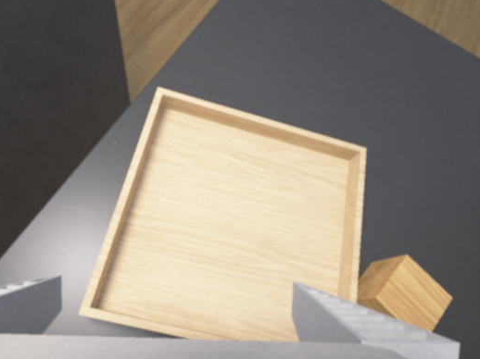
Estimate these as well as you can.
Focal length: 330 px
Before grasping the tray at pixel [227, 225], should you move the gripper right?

Yes

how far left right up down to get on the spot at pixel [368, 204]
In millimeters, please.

187 mm to the right and 13 mm up

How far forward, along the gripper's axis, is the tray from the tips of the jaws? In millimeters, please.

Approximately 195 mm

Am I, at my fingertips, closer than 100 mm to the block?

No

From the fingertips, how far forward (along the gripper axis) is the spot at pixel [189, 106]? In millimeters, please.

Approximately 225 mm

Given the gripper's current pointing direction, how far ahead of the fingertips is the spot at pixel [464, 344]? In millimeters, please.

Approximately 190 mm

